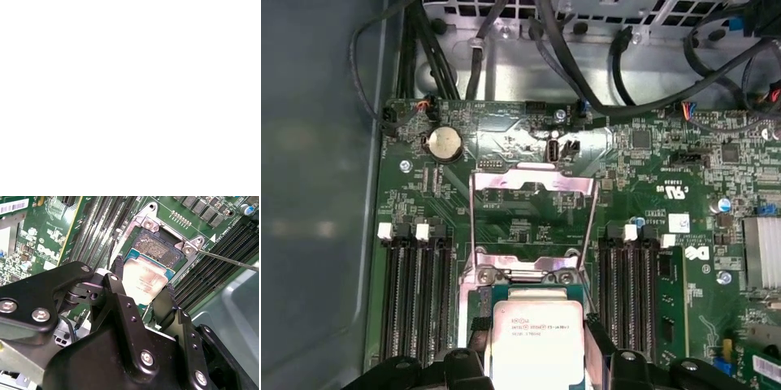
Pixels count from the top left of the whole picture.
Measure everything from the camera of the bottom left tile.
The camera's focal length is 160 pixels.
distance from camera to the socket at x=160, y=246? Give it in cm.
That's 15.9 cm.

the depth at the cpu at x=143, y=283? Give it in cm.
The camera is 14.7 cm from the cpu at x=143, y=283.

Which sits in front relative to the camera, pixel x=228, y=348 or pixel x=51, y=288?
Should be pixel x=51, y=288.

Which object lies further away from the lens, pixel x=244, y=311 or pixel x=176, y=298?
Pixel x=176, y=298 is more distant.

